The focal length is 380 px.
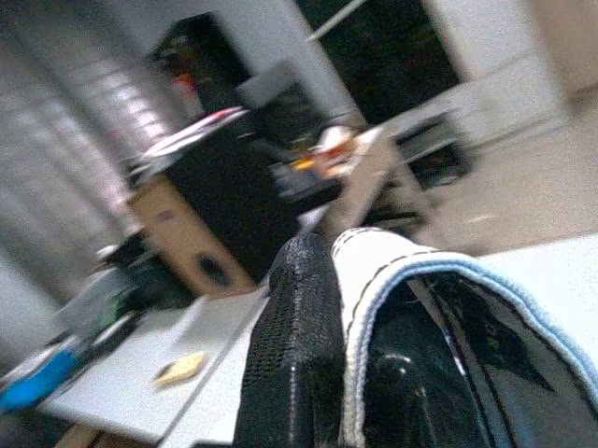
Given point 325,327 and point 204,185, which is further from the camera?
point 204,185

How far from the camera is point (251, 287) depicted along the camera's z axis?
88.7cm

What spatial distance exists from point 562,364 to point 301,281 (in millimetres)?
47

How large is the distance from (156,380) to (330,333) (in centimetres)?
91.9

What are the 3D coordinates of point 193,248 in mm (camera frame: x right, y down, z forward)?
(-252, 54, 917)

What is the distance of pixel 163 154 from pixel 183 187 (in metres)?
0.13

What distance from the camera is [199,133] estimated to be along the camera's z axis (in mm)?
923

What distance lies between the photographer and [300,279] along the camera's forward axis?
0.219ft

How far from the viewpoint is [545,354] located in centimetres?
6.7

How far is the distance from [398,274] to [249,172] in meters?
0.91

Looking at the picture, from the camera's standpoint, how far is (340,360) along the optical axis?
0.06 m

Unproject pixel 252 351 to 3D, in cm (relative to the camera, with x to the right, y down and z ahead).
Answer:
(-0.7, 2.0, 6.1)

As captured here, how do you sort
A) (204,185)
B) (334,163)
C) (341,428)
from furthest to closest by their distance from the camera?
(334,163) > (204,185) > (341,428)

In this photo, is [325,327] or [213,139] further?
[213,139]

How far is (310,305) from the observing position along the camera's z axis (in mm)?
62

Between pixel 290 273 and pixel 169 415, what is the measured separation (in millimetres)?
773

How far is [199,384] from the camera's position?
2.429ft

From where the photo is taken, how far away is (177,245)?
95.2 cm

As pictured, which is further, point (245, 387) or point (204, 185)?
point (204, 185)

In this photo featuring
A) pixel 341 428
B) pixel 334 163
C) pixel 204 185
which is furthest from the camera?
pixel 334 163

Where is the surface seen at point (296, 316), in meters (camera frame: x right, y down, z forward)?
(0.000, 0.014, 0.061)

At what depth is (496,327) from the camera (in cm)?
6.9

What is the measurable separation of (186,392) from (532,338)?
0.79m
